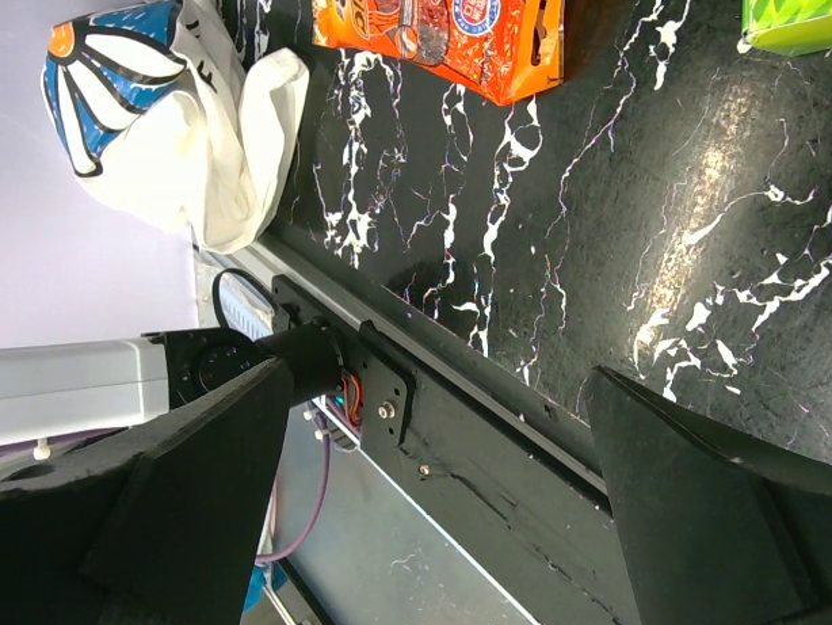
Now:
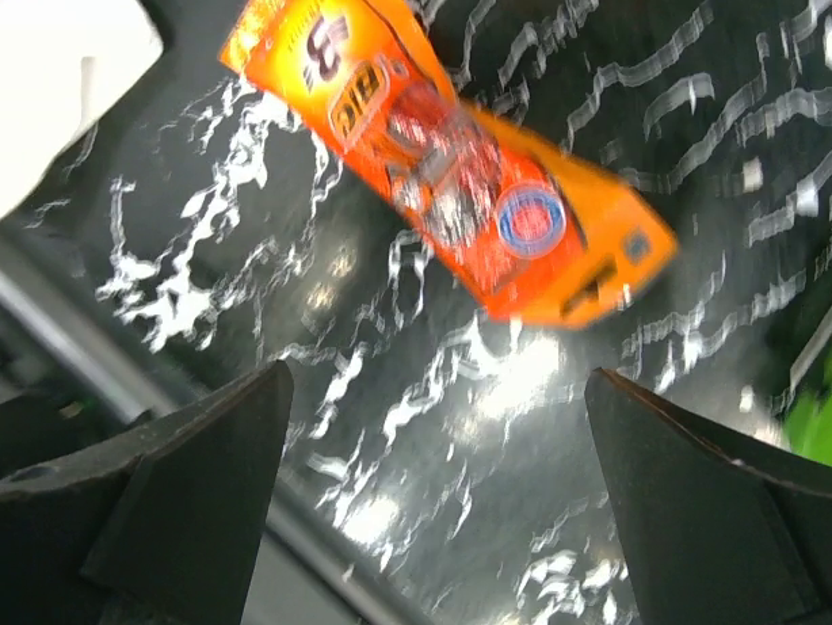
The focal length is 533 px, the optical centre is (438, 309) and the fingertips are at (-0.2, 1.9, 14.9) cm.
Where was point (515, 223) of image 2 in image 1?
[466, 14]
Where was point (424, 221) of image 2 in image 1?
[419, 53]
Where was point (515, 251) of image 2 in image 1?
[478, 34]
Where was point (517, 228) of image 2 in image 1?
[469, 17]
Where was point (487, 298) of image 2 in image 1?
[484, 87]
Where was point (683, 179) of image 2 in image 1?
out of view
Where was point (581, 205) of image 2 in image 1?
out of view
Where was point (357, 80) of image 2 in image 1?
out of view
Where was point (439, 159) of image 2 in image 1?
[407, 4]
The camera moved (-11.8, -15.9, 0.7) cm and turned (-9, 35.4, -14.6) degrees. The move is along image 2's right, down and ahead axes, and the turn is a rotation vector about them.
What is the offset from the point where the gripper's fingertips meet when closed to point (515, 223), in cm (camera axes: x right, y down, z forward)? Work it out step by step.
Same point in image 1: (466, 14)
Lens distortion: small
With the camera's turn undone = (466, 14) rotated by (9, -35.4, 14.6) degrees = (201, -186)
Parallax in y = -186 - 223 = -409 px
Pixels from centre = -186 - 309 = -495 px
Depth = (focal length * move down - pixels from centre * move ahead) / parallax = (533 * (-15.9) - (-495) * 0.7) / (-409) = (-8474.7 - (-346.5)) / (-409) = -8128.2 / (-409) = 19.9 cm
Right of the camera = (x - centre x) * depth / focal length = (515 - 438) * 19.9 / 533 = 2.9 cm
Down from the camera = (y - centre y) * depth / focal length = (223 - 309) * 19.9 / 533 = -3.2 cm
From the fingertips = (right, down, depth) - fingertips = (2.9, -3.2, 19.9) - (-0.2, 1.9, 14.9) = (3.1, -5.1, 5.0) cm
Would closing now pinch that exact spot? no
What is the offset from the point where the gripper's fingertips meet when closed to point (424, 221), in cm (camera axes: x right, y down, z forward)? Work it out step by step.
Same point in image 1: (419, 53)
Lens distortion: small
With the camera's turn undone = (419, 53) rotated by (9, -35.4, 14.6) degrees = (123, -179)
Parallax in y = -179 - 221 = -400 px
Pixels from centre = -179 - 309 = -488 px
Depth = (focal length * move down - pixels from centre * move ahead) / parallax = (533 * (-15.9) - (-488) * 0.7) / (-400) = (-8474.7 - (-341.6)) / (-400) = -8133.1 / (-400) = 20.3 cm
Right of the camera = (x - centre x) * depth / focal length = (424 - 438) * 20.3 / 533 = -0.5 cm
Down from the camera = (y - centre y) * depth / focal length = (221 - 309) * 20.3 / 533 = -3.4 cm
From the fingertips = (right, down, depth) - fingertips = (-0.5, -3.4, 20.3) - (-0.2, 1.9, 14.9) = (-0.3, -5.3, 5.4) cm
Would closing now pinch that exact spot? no
